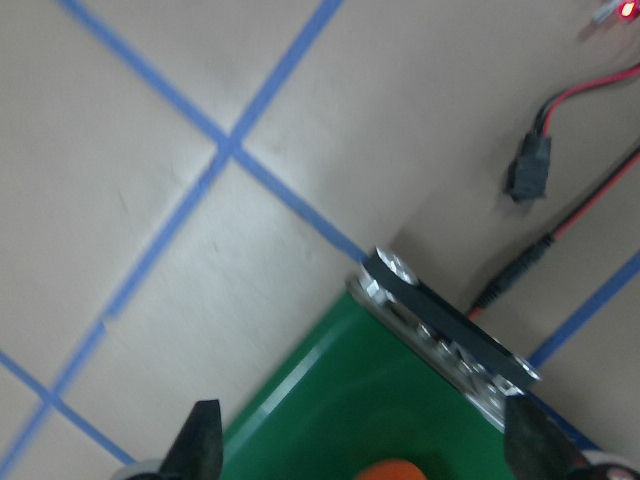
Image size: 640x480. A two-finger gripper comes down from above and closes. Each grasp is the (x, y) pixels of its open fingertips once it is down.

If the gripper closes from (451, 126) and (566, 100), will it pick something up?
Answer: No

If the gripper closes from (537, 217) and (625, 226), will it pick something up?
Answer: No

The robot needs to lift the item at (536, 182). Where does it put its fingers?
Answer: [[493, 152], [565, 157]]

